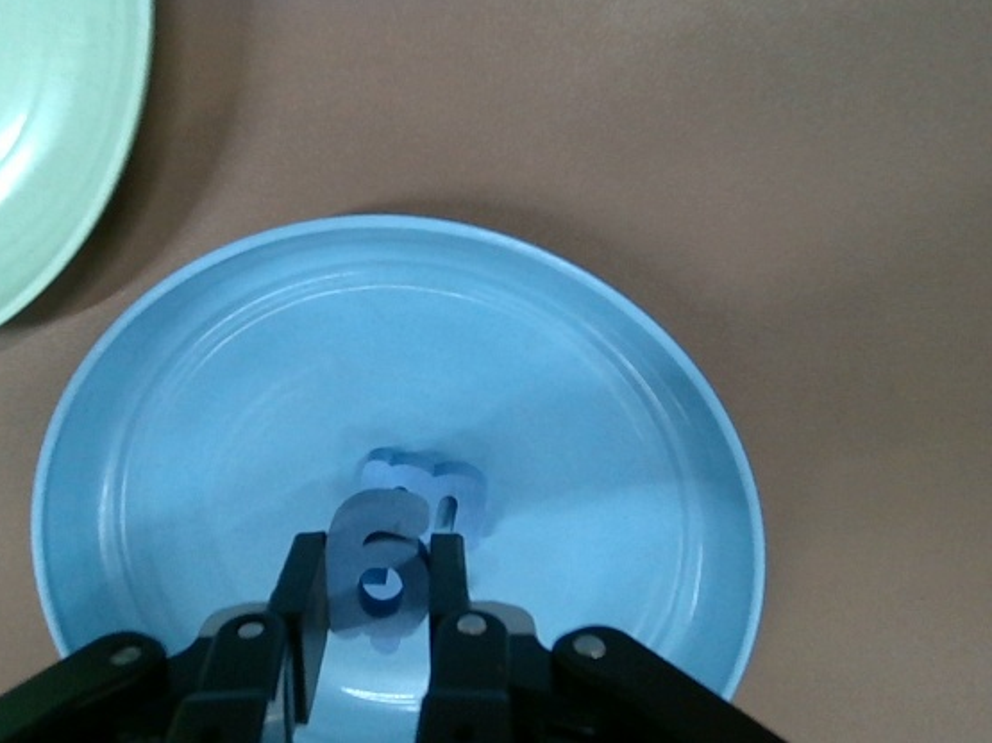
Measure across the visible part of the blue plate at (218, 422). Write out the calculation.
Real size ~ 18.0 cm
Opposite edges: (51, 421), (749, 468)
Size in pixels = sqrt((749 - 51)**2 + (468 - 421)**2) = 700 px
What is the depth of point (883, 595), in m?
0.208
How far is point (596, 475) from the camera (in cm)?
19.7
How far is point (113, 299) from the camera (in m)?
0.203
